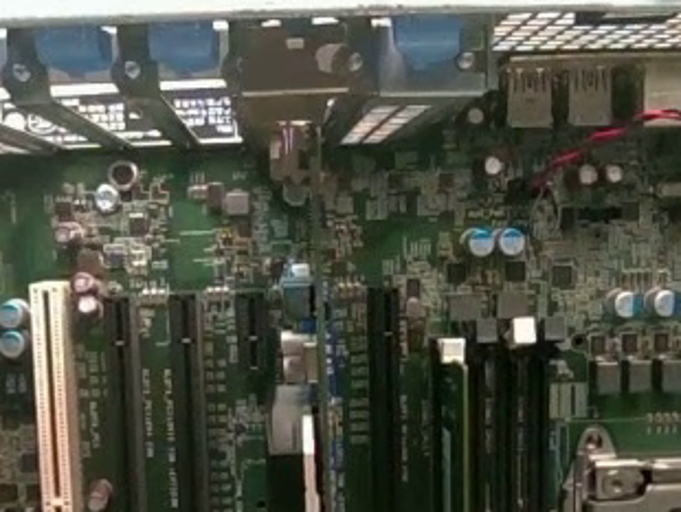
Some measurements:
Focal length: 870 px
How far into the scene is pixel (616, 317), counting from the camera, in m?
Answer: 0.280 m
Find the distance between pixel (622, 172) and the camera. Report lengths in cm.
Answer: 27.7 cm
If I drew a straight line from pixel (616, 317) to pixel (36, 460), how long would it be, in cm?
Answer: 18.9 cm
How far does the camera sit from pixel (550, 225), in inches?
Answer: 10.9 in
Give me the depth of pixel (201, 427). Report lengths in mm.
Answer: 268 mm
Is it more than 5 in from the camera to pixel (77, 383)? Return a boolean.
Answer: true
